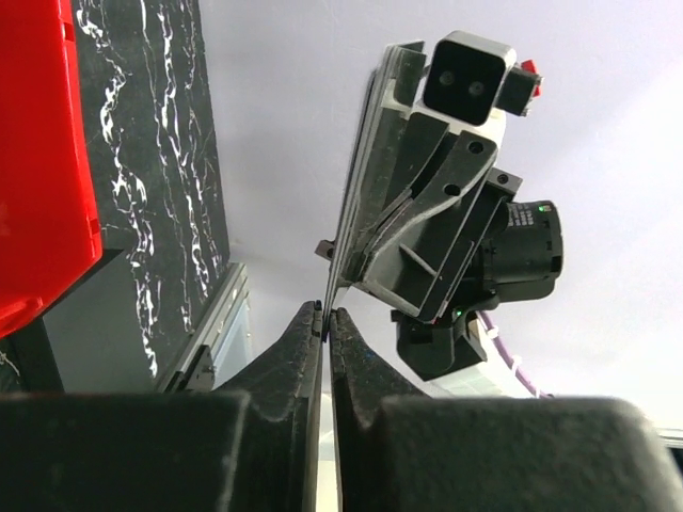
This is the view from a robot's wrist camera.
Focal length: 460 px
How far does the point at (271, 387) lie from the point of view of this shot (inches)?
around 3.1 inches
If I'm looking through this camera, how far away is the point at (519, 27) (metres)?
around 0.540 metres
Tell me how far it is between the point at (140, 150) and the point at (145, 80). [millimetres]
around 67 millimetres
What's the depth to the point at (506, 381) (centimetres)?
around 39.8 centimetres
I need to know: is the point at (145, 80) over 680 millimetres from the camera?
no
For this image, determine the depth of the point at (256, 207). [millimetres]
around 696 millimetres
